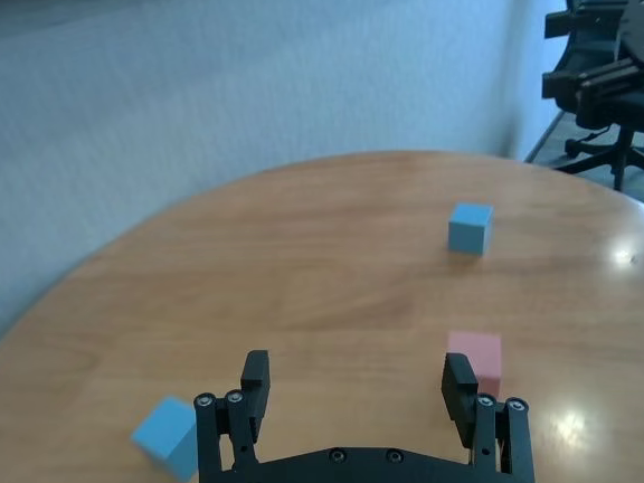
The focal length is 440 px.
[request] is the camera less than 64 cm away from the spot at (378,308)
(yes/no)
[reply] yes
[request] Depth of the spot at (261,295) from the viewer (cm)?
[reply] 37.3 cm
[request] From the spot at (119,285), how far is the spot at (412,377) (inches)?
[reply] 11.4 in
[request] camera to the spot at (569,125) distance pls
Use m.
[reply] 2.249 m
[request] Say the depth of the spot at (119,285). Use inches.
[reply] 16.5 in
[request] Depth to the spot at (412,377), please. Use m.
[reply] 0.281 m
